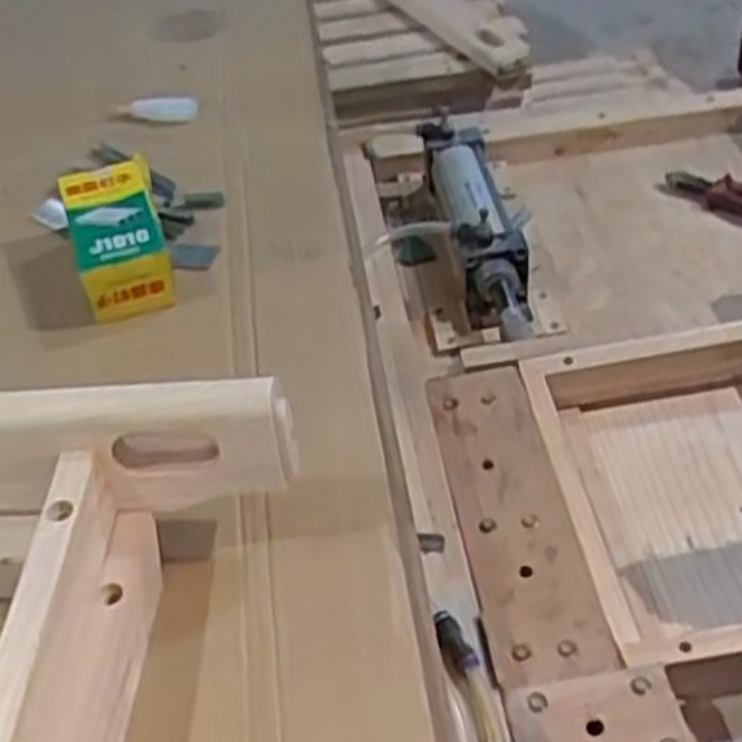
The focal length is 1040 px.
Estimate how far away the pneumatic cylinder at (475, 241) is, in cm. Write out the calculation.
Endpoints: (444, 116), (514, 340)
Real size ≈ 22.9 cm
Size in the image = √((514 - 444)² + (340 - 116)²) = 235 px
Depth = focal length × real size / size in the image = 1040 × 22.9 / 235 = 101.3 cm
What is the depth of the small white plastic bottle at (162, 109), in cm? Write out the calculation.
Endpoints: (116, 109), (198, 109)
Real size ≈ 7.8 cm
Size in the image = 198 - 116 = 82 px
Depth = focal length × real size / size in the image = 1040 × 7.8 / 82 = 98.9 cm
